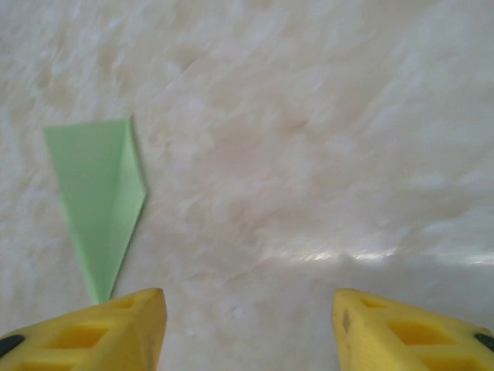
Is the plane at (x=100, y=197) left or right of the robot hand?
left
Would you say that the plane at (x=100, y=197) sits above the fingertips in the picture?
yes
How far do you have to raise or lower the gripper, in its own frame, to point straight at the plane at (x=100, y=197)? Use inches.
3.2 down
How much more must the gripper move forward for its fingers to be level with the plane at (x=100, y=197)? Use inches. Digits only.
9.0
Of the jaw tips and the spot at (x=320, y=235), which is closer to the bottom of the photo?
the jaw tips
